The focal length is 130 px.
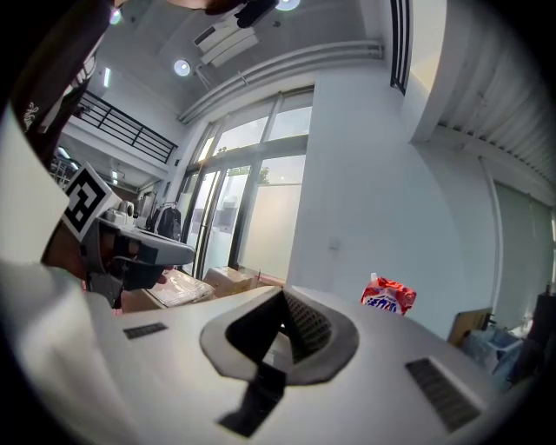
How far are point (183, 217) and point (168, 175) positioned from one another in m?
1.694

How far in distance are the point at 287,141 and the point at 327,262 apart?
186.3cm

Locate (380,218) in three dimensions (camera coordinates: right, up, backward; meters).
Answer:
(0.829, 0.018, -0.963)

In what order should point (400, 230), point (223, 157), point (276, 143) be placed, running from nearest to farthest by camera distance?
point (400, 230)
point (276, 143)
point (223, 157)

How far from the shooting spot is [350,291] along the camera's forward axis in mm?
930

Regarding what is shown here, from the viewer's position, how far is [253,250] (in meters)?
1.743

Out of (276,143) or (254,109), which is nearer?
(276,143)

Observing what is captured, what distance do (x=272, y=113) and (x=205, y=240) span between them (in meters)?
2.832

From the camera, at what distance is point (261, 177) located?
2.011 meters

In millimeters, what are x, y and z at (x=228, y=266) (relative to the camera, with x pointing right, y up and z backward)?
(-821, -678, -1798)

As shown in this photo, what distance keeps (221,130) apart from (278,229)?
10.619 feet

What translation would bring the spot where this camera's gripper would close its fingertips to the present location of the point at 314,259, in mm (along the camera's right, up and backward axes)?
(276, -287, -1000)

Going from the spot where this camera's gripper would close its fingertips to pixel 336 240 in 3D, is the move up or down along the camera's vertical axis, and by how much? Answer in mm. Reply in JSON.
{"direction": "down", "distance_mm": 115}

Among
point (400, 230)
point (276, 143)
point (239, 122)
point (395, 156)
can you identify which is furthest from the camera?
point (239, 122)

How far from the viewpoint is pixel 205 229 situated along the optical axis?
2182mm

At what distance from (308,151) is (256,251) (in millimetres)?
1411

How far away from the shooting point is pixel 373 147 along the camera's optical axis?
1.090 m

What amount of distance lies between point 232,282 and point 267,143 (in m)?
2.147

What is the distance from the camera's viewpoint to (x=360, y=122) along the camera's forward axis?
1.199m

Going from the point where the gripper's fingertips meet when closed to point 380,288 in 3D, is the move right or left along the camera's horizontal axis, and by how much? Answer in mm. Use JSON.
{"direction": "right", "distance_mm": 393}

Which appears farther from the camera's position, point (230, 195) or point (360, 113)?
point (230, 195)

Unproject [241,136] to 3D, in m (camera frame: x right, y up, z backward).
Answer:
(-0.893, 1.810, -2.470)

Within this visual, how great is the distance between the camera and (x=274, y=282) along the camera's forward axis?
1.547 metres

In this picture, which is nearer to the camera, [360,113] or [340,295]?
[340,295]

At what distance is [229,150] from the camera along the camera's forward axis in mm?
2392

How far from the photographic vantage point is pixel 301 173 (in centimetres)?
175.5

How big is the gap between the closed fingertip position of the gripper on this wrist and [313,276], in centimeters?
109.4
